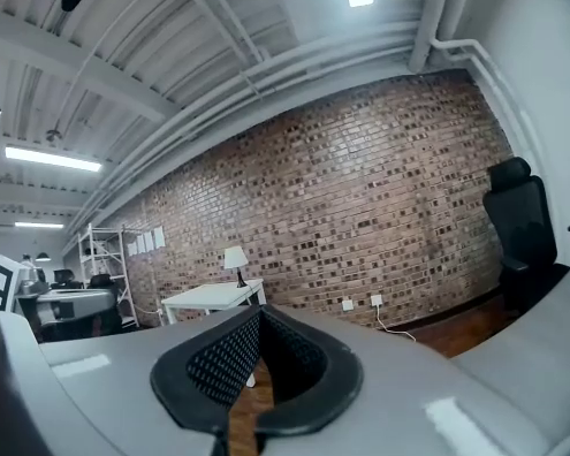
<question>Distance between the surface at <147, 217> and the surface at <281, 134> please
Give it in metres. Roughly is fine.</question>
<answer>I'd say 2.3 m.</answer>
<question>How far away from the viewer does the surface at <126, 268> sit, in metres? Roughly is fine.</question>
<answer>Around 2.4 m.</answer>
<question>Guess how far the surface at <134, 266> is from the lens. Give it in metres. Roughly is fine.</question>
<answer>Its depth is about 2.3 m.</answer>
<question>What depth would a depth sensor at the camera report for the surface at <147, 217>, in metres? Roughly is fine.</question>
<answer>Roughly 2.2 m.</answer>
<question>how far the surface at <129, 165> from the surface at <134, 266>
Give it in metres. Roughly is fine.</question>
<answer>I get 1.7 m.</answer>
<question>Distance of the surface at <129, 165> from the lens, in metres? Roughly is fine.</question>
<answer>Depth: 2.0 m.</answer>
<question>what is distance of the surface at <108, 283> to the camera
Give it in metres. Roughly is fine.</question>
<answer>1.6 m or so.</answer>
